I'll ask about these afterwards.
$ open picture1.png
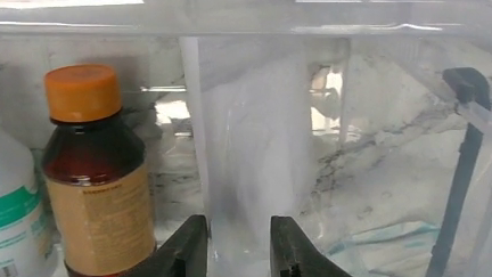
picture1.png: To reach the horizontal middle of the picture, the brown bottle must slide right.
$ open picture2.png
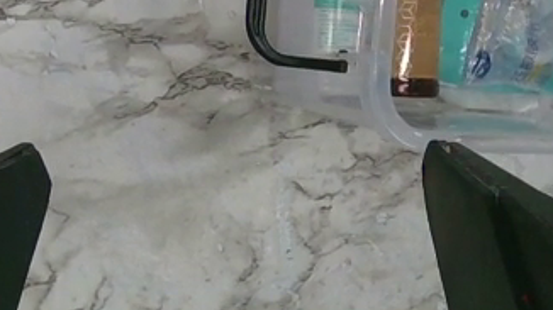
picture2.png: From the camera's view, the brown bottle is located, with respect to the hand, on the right.
